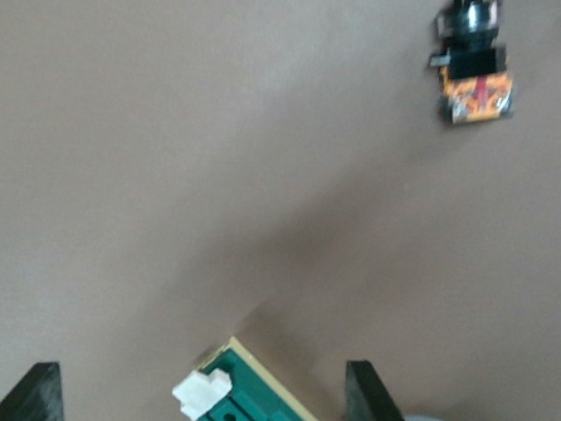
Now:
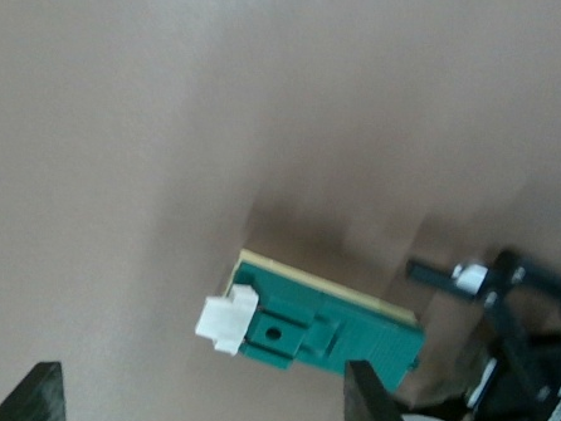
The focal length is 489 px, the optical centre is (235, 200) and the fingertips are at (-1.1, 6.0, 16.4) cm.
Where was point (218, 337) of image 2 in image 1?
[187, 403]
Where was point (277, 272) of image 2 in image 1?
[253, 368]
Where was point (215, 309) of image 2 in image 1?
[195, 383]
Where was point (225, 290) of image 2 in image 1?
[205, 365]
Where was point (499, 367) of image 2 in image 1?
out of view
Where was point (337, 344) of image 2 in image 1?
out of view
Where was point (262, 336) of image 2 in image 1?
[220, 416]
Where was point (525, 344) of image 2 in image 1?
out of view
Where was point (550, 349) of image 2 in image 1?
out of view
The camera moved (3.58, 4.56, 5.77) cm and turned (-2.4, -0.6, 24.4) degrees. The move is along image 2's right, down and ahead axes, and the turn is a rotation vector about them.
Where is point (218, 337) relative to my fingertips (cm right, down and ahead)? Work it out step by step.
Match in image 1: (187, 403)
Lens distortion: small
With the camera's turn undone = (187, 403) rotated by (2.4, 0.6, -24.4) degrees = (275, 381)
Shift in x = 275 − 218 = 57 px
Pixels from centre = 275 − 235 = 40 px
Depth = (focal length × move right − pixels from centre × move ahead) ÷ shift = (489 × 3.58 − 40 × 5.77) ÷ 57 = (1750.62 − 230.8) ÷ 57 = 1519.82 ÷ 57 = 26.7 cm
Right of the camera = (x − centre x) × depth ÷ focal length = (218 − 235) × 26.7 ÷ 489 = -0.9 cm
Down from the camera = (y − centre y) × depth ÷ focal length = (337 − 200) × 26.7 ÷ 489 = 7.5 cm
From the fingertips = (right, down, depth) − fingertips = (-0.9, 7.5, 26.7) − (-1.1, 6.0, 16.4) = (0.2, 1.5, 10.3) cm
Between the fingers? no
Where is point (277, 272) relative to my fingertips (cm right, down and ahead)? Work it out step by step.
Match in image 1: (253, 368)
Lens distortion: small
With the camera's turn undone = (253, 368) rotated by (2.4, 0.6, -24.4) degrees = (320, 323)
Shift in y = 323 − 272 = 51 px
Pixels from centre = 323 − 200 = 123 px
Depth = (focal length × move down − pixels from centre × move ahead) ÷ shift = (489 × 4.56 − 123 × 5.77) ÷ 51 = (2229.84 − 709.71) ÷ 51 = 1520.13 ÷ 51 = 29.8 cm
Right of the camera = (x − centre x) × depth ÷ focal length = (277 − 235) × 29.8 ÷ 489 = 2.6 cm
Down from the camera = (y − centre y) × depth ÷ focal length = (272 − 200) × 29.8 ÷ 489 = 4.4 cm
From the fingertips = (right, down, depth) − fingertips = (2.6, 4.4, 29.8) − (-1.1, 6.0, 16.4) = (3.7, -1.6, 13.4) cm
Between the fingers? no
